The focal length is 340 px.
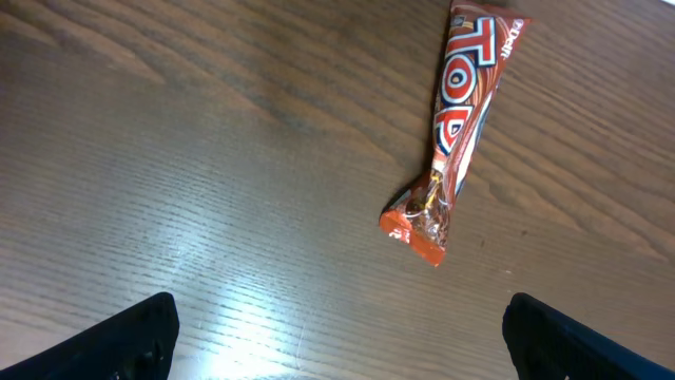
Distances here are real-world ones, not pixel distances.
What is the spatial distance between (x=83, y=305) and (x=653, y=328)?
497 mm

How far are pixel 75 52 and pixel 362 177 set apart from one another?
194mm

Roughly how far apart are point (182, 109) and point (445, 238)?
19.5 cm

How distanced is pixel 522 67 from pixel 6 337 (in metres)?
0.407

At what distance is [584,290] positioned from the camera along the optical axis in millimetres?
308

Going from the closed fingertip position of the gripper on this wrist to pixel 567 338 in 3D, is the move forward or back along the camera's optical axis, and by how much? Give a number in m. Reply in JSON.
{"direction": "back", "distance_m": 0.026}

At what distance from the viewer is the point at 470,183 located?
265 mm

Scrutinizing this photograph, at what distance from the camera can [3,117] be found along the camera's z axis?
0.202 m

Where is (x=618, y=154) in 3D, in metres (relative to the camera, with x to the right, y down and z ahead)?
(0.234, -0.031, 0.285)

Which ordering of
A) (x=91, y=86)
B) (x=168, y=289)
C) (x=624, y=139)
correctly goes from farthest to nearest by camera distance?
(x=624, y=139) > (x=168, y=289) > (x=91, y=86)

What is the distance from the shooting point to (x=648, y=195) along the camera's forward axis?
0.299 metres

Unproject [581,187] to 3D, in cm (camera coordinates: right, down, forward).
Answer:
(20.2, -0.3, 28.5)

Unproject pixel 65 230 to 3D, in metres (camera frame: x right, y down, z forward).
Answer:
(-0.179, 0.026, 0.220)

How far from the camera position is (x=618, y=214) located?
0.976 ft

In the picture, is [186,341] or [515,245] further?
[515,245]

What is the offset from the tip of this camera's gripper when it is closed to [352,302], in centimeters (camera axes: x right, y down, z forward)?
(1.0, 5.4, 17.3)

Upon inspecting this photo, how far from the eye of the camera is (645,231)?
0.307 m

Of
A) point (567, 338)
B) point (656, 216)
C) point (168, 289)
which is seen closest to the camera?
point (567, 338)

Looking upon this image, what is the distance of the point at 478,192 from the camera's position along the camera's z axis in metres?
0.268

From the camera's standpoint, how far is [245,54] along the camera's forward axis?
0.219 meters

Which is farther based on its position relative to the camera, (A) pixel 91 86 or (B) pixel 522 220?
(B) pixel 522 220

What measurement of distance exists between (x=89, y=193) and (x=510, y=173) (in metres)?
0.302

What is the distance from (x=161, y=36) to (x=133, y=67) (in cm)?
2.6

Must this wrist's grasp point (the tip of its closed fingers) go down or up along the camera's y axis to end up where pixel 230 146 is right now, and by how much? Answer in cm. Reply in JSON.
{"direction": "up", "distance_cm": 6.4}

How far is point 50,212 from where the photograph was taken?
0.710 feet

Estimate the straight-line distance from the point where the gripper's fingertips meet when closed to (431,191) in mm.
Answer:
147

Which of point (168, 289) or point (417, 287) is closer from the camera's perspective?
point (168, 289)
